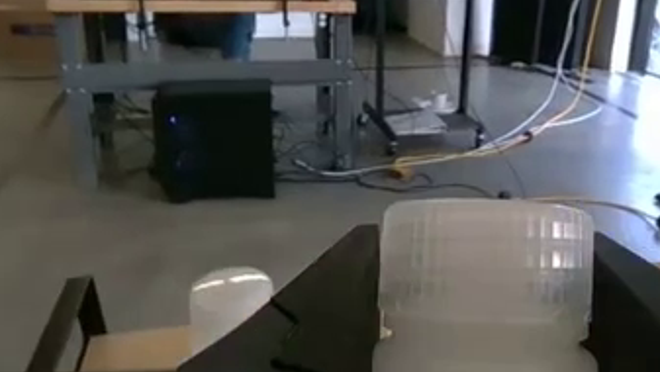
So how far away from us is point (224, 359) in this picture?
About 0.07 m.
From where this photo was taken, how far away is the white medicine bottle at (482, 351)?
0.08 m from the camera.
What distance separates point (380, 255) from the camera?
The depth is 0.09 m.
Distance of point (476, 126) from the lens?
About 3.55 m.
